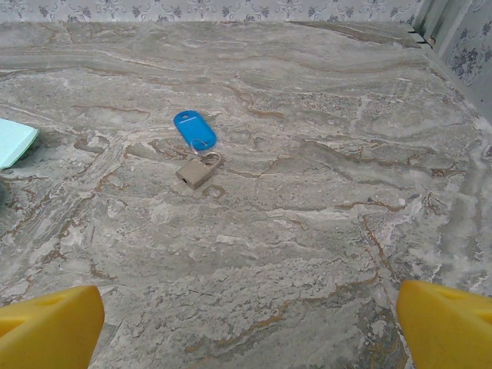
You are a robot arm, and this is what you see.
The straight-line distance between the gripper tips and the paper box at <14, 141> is 0.216 m.
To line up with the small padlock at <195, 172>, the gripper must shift left.
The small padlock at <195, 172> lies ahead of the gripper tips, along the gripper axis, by 0.118 m.
